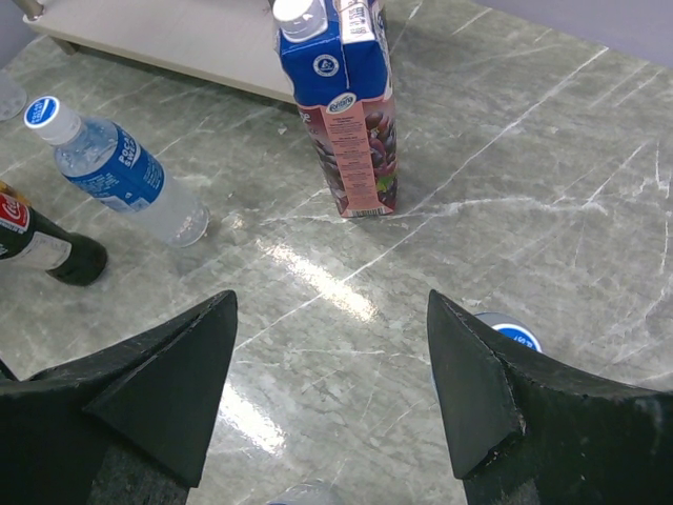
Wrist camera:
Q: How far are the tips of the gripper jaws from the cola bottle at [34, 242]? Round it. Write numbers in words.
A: forty centimetres
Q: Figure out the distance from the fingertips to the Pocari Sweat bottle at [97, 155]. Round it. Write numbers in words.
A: twenty-nine centimetres
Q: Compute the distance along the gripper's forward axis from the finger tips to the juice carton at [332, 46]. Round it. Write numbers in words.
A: eighteen centimetres
